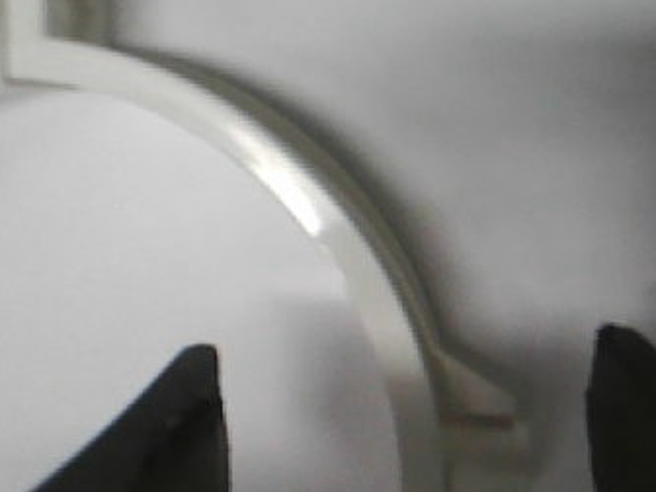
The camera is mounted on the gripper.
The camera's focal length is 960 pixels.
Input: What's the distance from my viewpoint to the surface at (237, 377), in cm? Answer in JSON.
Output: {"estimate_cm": 15.6}
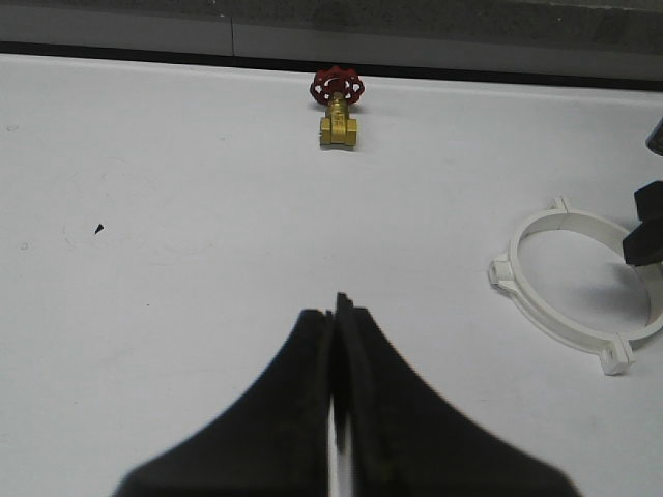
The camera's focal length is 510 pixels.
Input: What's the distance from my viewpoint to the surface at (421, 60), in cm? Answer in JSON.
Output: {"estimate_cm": 56.0}
